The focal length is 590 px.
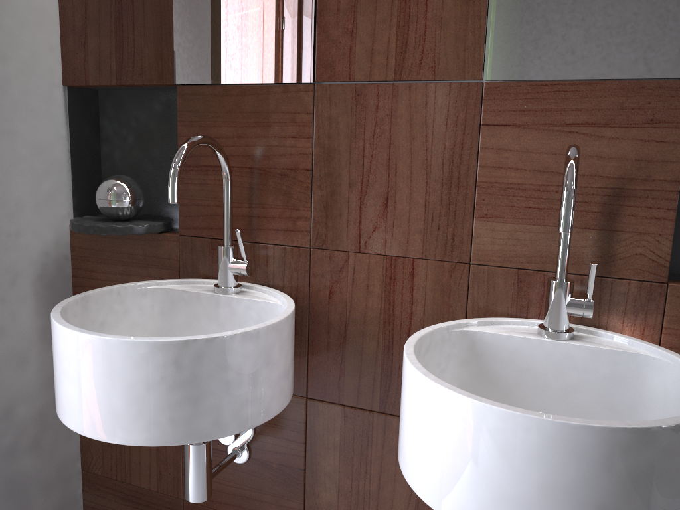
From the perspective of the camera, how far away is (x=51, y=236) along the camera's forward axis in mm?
1355

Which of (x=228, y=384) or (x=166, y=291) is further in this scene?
(x=166, y=291)

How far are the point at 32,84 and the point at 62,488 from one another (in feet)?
3.17

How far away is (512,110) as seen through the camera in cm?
99

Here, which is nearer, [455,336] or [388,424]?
[455,336]

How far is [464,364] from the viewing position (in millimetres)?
1003

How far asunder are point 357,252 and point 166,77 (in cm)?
55

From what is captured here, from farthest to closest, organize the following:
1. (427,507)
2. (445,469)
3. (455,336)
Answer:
1. (427,507)
2. (455,336)
3. (445,469)

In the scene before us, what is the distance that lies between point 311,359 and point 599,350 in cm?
55

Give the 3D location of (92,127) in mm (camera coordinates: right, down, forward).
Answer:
(-606, -313, 1444)

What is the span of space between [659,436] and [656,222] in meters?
0.43

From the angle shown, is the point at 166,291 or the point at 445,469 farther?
the point at 166,291

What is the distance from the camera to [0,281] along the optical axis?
1.25 meters

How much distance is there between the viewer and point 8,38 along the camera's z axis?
1.21 m

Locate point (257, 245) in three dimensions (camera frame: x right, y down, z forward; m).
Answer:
(-0.17, -0.02, 1.22)

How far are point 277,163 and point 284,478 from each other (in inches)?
26.6

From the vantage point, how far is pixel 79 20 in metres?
1.30

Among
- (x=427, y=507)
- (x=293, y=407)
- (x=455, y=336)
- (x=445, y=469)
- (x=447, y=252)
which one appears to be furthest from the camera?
(x=293, y=407)

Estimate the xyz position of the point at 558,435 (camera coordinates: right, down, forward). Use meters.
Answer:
(0.24, 0.20, 0.64)

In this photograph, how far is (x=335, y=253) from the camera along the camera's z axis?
1155 mm

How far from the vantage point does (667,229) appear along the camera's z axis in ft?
3.07

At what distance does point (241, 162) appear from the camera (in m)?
1.20

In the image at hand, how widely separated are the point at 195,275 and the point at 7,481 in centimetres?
62
